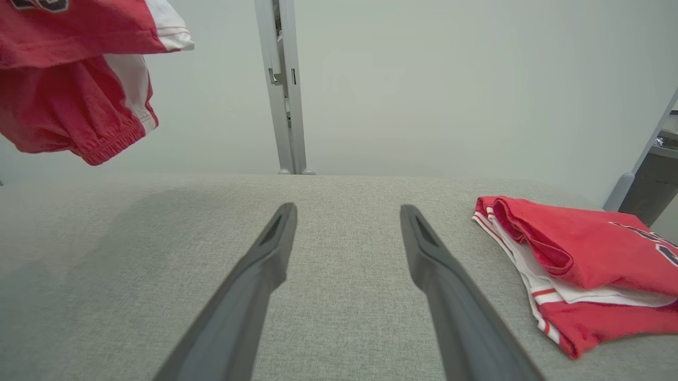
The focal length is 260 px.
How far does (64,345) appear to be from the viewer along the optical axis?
18.6cm

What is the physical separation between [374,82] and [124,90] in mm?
512

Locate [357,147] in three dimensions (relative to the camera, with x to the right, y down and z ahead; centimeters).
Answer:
(5.4, -11.3, 70.6)

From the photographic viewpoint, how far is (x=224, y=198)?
1.176 ft

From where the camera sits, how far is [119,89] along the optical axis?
0.228 meters

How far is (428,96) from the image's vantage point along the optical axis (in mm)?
636

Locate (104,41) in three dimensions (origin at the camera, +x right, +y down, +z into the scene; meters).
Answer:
(-0.177, -0.112, 0.188)

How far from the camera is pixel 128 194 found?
376mm

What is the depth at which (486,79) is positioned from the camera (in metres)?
0.612

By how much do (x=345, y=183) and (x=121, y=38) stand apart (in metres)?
0.294

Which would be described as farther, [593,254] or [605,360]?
[593,254]

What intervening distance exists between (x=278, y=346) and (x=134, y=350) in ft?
0.352

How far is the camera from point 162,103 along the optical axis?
2.175 ft

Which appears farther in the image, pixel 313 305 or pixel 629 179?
pixel 629 179

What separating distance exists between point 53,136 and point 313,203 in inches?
9.93

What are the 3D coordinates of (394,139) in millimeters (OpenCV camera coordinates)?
(149, -131, 691)

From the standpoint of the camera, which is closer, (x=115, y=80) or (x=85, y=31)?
(x=85, y=31)

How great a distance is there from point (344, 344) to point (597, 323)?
188 mm

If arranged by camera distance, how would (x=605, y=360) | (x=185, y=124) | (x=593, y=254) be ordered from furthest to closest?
(x=185, y=124), (x=593, y=254), (x=605, y=360)

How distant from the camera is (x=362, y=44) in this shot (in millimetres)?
587

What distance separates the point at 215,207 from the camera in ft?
1.108

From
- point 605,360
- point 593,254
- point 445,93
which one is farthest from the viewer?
point 445,93

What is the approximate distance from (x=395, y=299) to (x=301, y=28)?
0.591 meters
